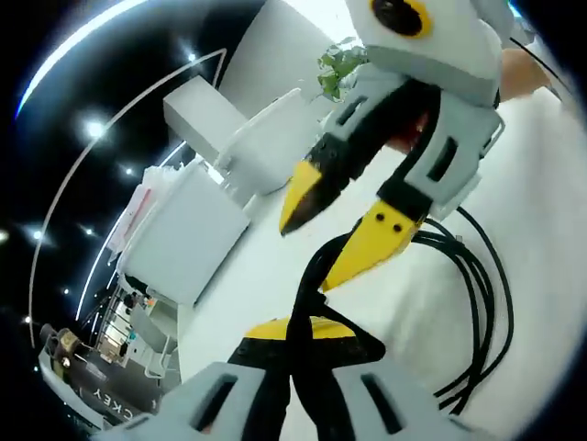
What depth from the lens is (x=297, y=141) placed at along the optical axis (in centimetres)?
66.2

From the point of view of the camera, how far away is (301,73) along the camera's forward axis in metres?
2.25

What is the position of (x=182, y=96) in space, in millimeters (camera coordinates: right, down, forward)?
(-1797, -1934, 2059)

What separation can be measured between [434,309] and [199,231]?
0.57 metres

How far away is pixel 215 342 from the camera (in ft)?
0.98

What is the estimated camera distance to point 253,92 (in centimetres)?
301.5

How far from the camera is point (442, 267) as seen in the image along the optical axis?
0.13m

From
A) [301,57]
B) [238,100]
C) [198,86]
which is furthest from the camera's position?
[238,100]

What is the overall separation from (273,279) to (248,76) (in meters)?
3.82

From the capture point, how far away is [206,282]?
534 mm

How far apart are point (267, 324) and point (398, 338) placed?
4.32 inches

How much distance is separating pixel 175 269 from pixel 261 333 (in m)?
0.53

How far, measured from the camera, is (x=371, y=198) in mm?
273

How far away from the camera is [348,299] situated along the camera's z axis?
0.616 feet

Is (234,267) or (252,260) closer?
(252,260)

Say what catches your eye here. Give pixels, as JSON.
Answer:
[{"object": "black data cable", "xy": [481, 302]}]

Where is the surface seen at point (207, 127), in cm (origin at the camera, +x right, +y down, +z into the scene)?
(-133.8, -140.1, 232.5)

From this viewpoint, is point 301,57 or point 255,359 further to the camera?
point 301,57
